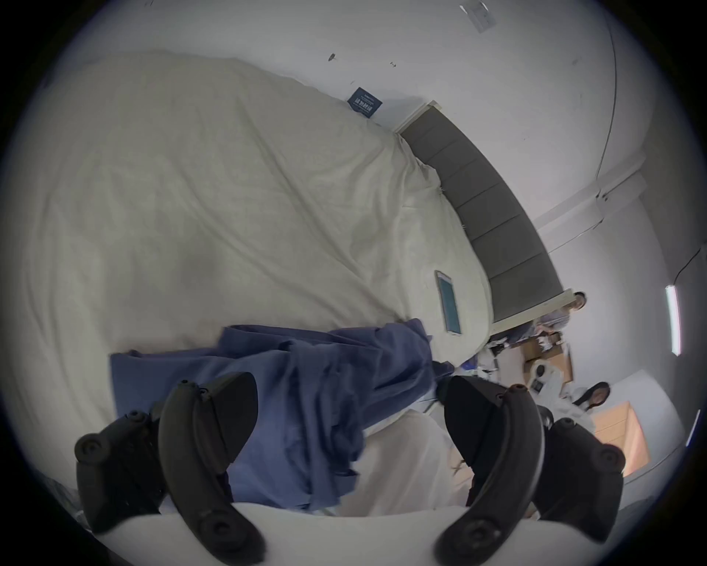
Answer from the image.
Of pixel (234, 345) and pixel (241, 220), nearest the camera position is pixel (234, 345).
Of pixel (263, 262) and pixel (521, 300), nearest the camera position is pixel (263, 262).
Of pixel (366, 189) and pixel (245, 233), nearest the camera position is pixel (245, 233).
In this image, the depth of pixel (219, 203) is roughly 213 mm.
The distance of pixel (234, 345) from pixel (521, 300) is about 830 mm.
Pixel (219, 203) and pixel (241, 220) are 39 mm apart.
